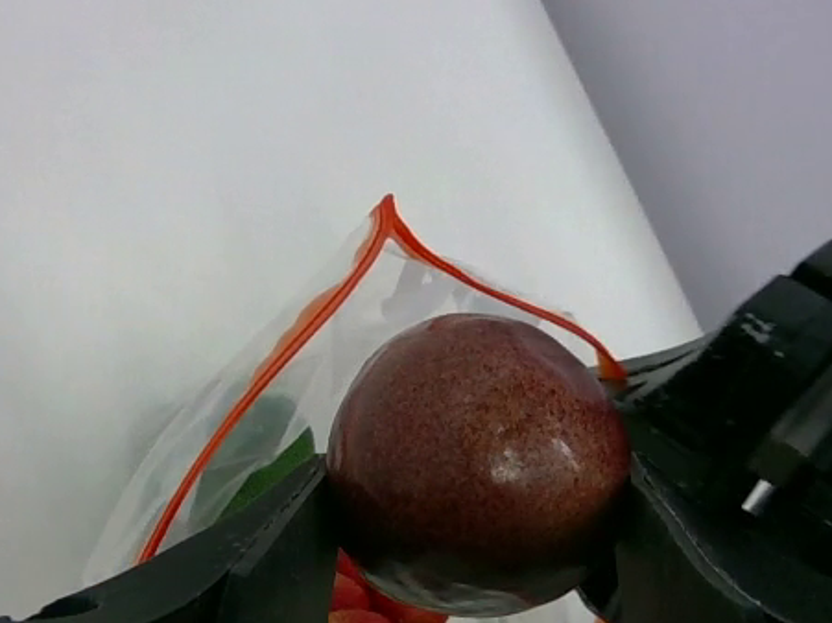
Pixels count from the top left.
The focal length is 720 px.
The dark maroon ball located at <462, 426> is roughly 5 centimeters across.
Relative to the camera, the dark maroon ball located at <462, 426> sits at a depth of 12 centimeters.
